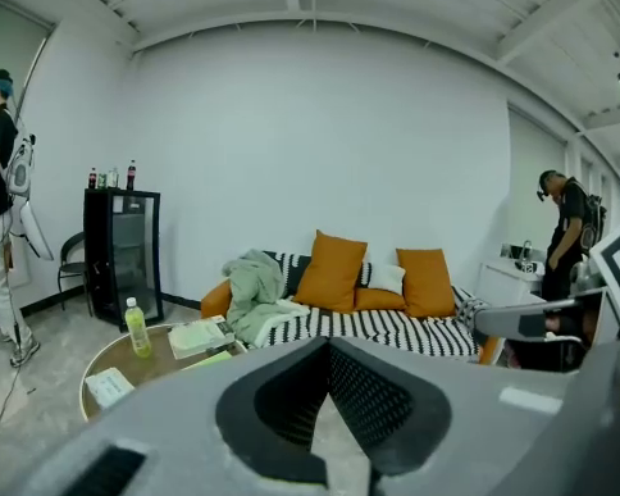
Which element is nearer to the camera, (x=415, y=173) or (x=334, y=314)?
(x=334, y=314)

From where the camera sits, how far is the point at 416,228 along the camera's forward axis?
1.385 meters

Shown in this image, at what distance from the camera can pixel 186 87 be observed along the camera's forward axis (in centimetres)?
132.7

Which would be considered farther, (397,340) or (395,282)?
(395,282)

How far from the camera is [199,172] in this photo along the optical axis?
4.768ft

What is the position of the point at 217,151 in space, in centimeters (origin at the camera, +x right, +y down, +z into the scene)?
(-76.4, -77.5, 141.3)

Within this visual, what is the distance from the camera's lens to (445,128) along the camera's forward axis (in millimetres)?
1225

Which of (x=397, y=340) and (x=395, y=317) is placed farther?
(x=395, y=317)

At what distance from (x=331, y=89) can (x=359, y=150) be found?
56.6cm

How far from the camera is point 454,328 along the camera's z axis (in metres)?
0.995

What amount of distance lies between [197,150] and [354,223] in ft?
4.692

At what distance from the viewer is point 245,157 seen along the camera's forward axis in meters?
1.405

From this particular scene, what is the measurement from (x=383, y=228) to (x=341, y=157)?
633 millimetres

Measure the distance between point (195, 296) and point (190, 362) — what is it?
124.9 centimetres

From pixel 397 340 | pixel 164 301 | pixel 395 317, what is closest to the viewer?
pixel 397 340

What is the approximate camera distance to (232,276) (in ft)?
3.578

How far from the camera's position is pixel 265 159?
4.583 ft

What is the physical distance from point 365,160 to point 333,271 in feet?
2.801

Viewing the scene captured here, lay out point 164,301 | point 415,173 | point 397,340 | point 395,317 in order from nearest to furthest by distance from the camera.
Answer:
point 397,340 < point 395,317 < point 415,173 < point 164,301

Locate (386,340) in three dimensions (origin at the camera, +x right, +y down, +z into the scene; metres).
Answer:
(0.395, 0.491, 0.919)

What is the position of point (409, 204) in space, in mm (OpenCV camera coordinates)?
(764, -339, 1361)

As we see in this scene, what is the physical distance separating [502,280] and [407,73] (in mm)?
1893

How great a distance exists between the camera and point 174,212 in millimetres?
1533
